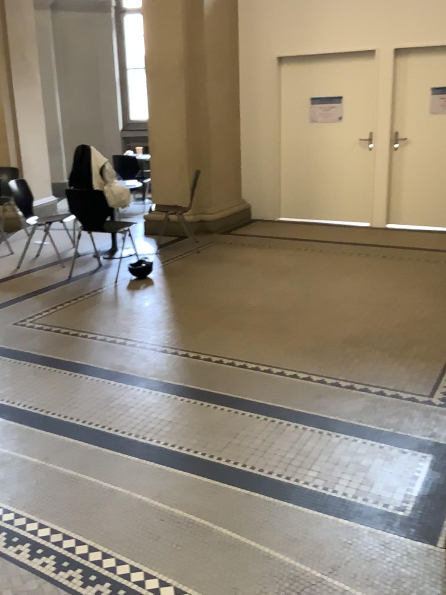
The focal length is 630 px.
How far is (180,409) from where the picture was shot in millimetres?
3245

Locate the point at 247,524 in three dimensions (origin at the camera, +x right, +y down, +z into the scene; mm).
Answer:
(89, 825, 2353)

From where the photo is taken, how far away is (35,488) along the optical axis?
2597 mm

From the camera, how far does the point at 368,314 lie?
4491 mm

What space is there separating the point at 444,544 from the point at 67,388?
2094mm

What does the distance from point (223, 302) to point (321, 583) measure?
116 inches

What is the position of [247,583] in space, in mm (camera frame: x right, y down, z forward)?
(78, 915, 2078)

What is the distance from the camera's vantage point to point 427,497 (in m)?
2.47

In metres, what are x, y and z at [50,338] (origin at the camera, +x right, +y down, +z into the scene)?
(-1.15, 0.27, 4.23)

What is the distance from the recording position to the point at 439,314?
4392 mm

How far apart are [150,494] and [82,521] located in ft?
0.92

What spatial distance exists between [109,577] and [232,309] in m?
2.78

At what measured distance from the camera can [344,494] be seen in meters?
2.51

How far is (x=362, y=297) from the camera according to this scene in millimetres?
4870

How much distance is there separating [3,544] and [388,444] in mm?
1634

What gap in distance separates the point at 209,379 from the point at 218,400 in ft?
0.88

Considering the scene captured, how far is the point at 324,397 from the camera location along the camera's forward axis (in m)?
3.33

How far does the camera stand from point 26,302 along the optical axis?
4.95m
